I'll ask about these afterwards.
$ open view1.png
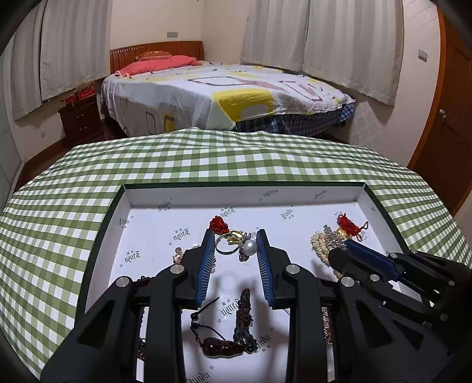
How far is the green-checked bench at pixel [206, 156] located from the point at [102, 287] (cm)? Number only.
23.6

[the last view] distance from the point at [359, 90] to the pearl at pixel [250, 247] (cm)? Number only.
161.2

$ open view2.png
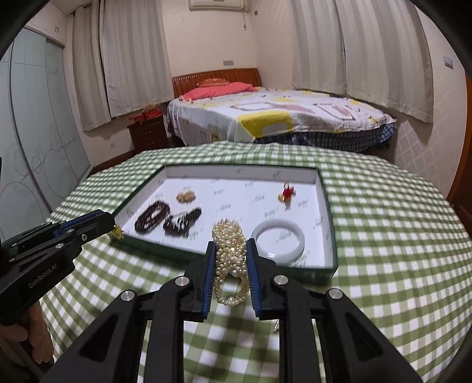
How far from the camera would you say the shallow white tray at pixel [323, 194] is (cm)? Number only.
24.2

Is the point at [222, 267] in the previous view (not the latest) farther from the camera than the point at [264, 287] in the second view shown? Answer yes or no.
yes

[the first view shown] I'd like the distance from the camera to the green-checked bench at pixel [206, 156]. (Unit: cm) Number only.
28.6

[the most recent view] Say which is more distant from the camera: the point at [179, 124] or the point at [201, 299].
point at [179, 124]

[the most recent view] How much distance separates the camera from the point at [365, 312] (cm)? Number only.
11.9

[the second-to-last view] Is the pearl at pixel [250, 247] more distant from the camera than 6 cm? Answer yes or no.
yes

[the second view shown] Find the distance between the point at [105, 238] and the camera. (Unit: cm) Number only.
25.9

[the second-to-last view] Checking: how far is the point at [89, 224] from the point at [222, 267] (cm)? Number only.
17.6

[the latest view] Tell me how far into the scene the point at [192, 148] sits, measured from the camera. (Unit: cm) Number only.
53.3

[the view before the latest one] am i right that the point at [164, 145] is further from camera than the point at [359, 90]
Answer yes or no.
no

